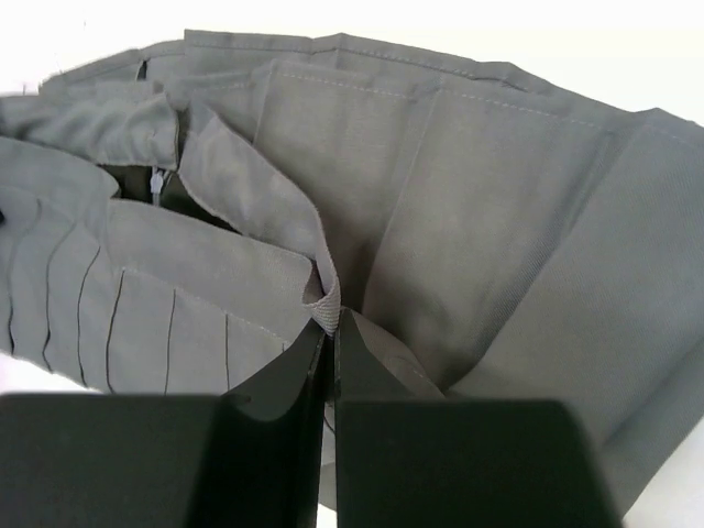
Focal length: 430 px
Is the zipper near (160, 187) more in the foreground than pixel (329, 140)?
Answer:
no
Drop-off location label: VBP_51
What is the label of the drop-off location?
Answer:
VBP_51
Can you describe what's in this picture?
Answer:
A dark two-fingered gripper is holding the edge of a gray pleated garment that lies on a white surface.
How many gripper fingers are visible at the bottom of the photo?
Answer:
Two
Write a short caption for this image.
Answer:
Gripper pinching gray pleated fabric
